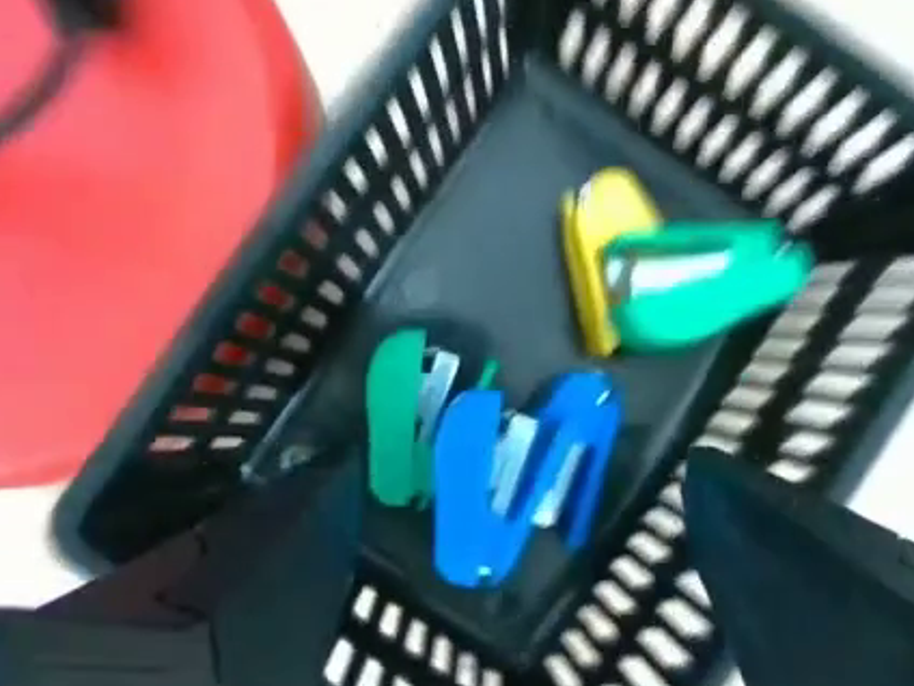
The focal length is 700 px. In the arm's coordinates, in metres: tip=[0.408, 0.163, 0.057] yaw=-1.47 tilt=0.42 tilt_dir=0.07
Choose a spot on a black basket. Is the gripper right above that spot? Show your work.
Black basket: pixel (570, 67)
Where the gripper would land: (502, 459)
Offset right in the image: about 0.018 m
Offset up in the image: about 0.092 m
Image right, in the arm's axes = (cos(yaw), sin(yaw)) = (cos(-1.47), sin(-1.47)) = (0.101, -0.995)
Image up, in the arm's axes = (-sin(yaw), cos(yaw)) = (0.995, 0.101)
Move = offset right * image right + offset up * image up = 0.018 * (0.101, -0.995) + 0.092 * (0.995, 0.101) = (0.093, -0.009) m
New position = tip + move = (0.408, 0.163) + (0.093, -0.009) = (0.501, 0.154) m
Length of the move = sqrt(0.093^2 + (-0.009)^2) = 0.093 m
Lined up (within 0.02 m)? 0.093 >= 0.02, so no
